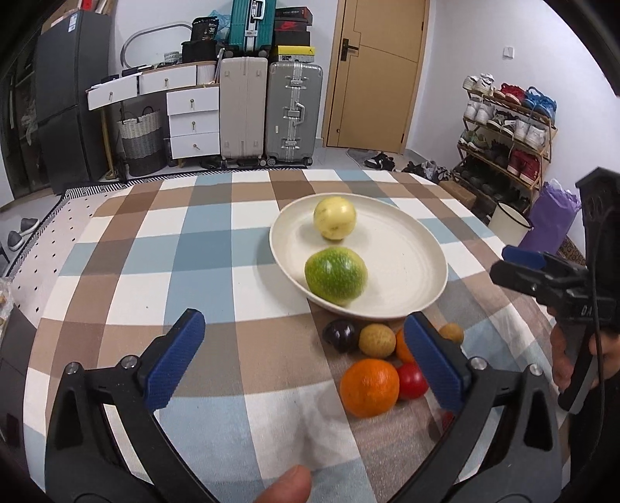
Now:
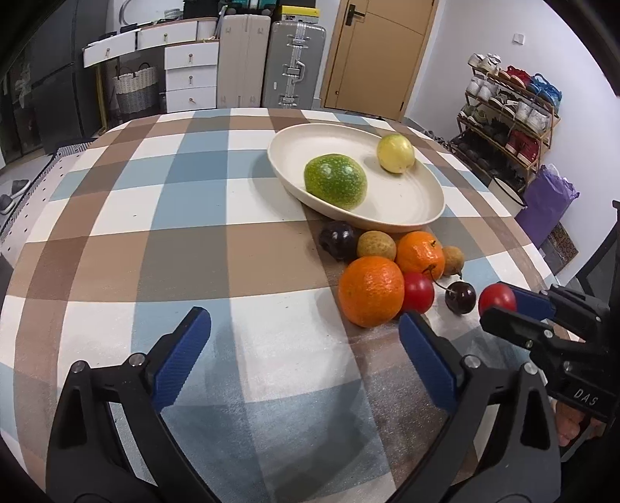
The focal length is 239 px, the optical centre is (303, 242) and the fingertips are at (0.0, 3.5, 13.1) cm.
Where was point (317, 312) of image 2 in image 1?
[321, 405]
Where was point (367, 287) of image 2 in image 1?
[364, 393]
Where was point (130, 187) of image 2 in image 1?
[138, 273]
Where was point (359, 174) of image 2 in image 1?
[357, 269]
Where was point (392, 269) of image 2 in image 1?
[387, 374]
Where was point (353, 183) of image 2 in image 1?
[352, 280]
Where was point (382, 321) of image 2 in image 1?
[378, 414]
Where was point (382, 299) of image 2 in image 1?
[377, 402]
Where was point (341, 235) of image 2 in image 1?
[343, 333]
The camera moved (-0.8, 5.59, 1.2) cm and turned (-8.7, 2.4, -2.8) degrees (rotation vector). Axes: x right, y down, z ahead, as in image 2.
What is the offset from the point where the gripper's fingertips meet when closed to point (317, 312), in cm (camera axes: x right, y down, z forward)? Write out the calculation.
In image 1: (321, 405)
Lens distortion: too large to triangulate
Estimated depth ≈ 16.6 cm
Right of the camera = (x − centre x) × depth / focal length = (317 − 303) × 16.6 / 239 = 1.0 cm
Down from the camera = (y − centre y) × depth / focal length = (312 − 242) × 16.6 / 239 = 4.9 cm
From the fingertips = (right, down, depth) − fingertips = (1.0, 4.9, 16.6) − (0.0, 3.5, 13.1) = (1.0, 1.4, 3.5) cm
Between the fingers? no
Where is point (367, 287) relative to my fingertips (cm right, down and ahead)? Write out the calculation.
In image 1: (364, 393)
Lens distortion: too large to triangulate
Estimated depth ≈ 14.2 cm
Right of the camera ≈ 3.9 cm
Down from the camera ≈ 2.8 cm
From the fingertips = (right, down, depth) − fingertips = (3.9, 2.8, 14.2) − (0.0, 3.5, 13.1) = (3.9, -0.7, 1.1) cm
Between the fingers? maybe
